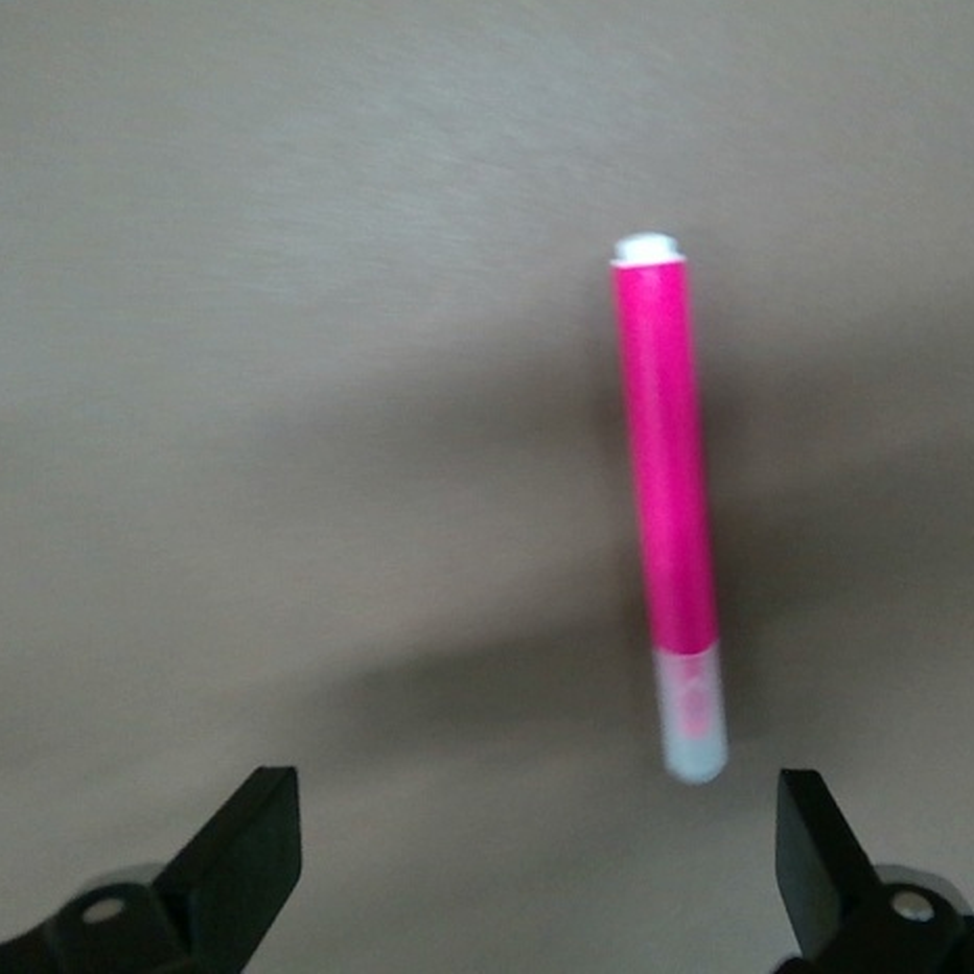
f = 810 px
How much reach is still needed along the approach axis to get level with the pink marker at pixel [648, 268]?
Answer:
13 mm
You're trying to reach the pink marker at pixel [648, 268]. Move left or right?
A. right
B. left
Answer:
A
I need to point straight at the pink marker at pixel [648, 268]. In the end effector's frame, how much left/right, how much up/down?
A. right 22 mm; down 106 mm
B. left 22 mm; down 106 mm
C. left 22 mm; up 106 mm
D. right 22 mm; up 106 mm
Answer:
D
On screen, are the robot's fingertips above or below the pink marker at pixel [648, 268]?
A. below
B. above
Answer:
A
